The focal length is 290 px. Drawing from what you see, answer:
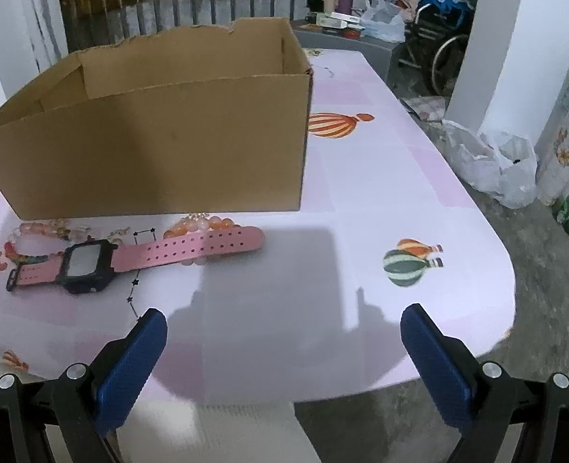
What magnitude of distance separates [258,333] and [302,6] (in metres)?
2.435

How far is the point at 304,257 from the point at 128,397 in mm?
151

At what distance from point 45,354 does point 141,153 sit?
0.172m

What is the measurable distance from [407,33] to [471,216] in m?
1.579

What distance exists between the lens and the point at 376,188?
0.811 feet

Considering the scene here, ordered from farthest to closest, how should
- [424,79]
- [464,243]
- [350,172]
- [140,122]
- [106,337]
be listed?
[424,79], [350,172], [464,243], [140,122], [106,337]

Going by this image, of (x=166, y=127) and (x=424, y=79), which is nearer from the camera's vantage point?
(x=166, y=127)

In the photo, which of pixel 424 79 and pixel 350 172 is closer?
pixel 350 172

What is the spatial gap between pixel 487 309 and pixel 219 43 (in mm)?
415

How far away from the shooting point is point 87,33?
159.9 cm

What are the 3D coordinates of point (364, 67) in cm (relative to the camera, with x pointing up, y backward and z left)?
(30.8, -47.1, -15.1)

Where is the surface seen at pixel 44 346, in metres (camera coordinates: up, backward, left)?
(-0.083, -0.143, 0.173)

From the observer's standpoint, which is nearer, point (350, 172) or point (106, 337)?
point (106, 337)

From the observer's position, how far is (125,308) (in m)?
0.171

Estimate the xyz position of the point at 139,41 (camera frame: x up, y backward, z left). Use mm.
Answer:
(259, -297, 197)

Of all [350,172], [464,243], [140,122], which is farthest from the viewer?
[350,172]

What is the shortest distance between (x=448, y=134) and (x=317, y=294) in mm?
1227

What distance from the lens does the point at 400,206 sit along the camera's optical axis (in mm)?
233

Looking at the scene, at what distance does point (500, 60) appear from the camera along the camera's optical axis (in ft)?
2.600

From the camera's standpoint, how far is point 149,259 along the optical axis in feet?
0.648

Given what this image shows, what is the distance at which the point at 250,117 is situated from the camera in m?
0.188

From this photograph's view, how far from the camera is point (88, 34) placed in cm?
160.8

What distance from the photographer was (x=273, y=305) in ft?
0.585
